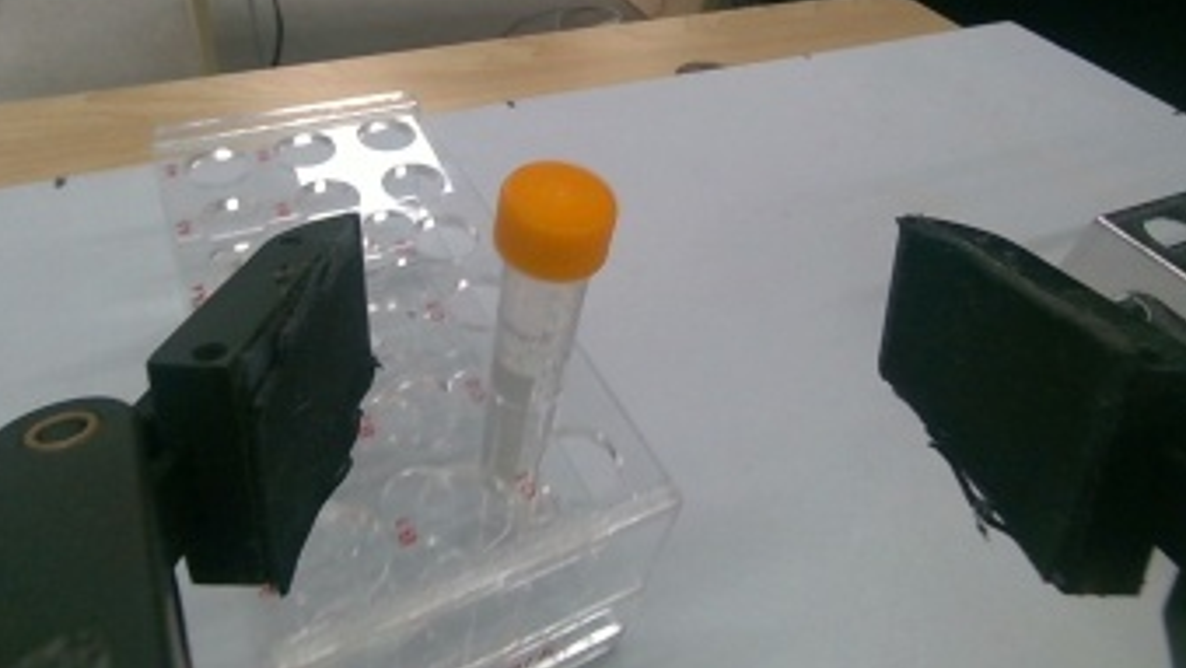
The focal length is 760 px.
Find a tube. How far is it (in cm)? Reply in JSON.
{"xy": [530, 340], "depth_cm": 14.5}
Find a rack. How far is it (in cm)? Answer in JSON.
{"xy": [313, 183], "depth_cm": 20.7}
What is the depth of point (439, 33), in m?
1.866
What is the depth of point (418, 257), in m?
0.190
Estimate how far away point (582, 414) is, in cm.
15.8
